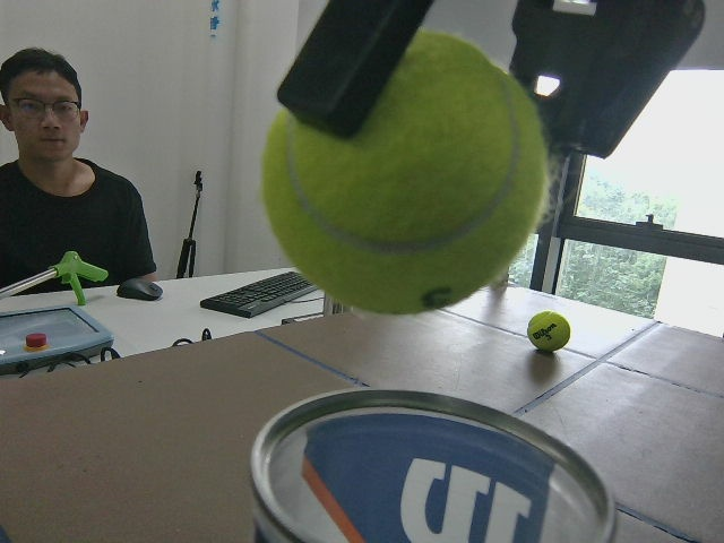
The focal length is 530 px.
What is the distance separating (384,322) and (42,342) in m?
0.561

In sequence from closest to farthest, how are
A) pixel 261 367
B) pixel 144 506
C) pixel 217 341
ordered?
pixel 144 506 → pixel 261 367 → pixel 217 341

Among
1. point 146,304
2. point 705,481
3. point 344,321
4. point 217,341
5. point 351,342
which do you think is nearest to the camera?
point 705,481

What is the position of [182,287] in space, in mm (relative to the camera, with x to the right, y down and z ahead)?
(-481, 36, 1408)

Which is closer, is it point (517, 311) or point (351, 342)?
point (351, 342)

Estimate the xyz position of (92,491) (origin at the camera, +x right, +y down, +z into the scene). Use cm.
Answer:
(-21.3, 17.1, 41.4)

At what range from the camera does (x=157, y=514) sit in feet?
1.299

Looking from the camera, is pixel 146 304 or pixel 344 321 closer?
pixel 344 321

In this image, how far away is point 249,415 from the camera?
560mm

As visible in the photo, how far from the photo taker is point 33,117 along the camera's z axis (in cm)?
127.1

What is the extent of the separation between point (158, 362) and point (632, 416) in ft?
1.979

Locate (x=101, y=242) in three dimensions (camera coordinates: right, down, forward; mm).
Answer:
(-700, -86, 1409)

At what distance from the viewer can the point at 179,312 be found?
1.197m

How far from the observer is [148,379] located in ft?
2.026

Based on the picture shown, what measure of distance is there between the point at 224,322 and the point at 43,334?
374 millimetres

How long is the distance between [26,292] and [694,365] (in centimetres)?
137.0

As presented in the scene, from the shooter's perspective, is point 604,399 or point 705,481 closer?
point 705,481

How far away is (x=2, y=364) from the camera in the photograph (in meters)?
0.793

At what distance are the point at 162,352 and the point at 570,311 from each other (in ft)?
2.875

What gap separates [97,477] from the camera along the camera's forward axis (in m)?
0.430

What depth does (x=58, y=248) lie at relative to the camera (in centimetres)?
134.0

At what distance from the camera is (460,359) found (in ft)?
2.624

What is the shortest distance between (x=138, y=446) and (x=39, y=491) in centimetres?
8.9
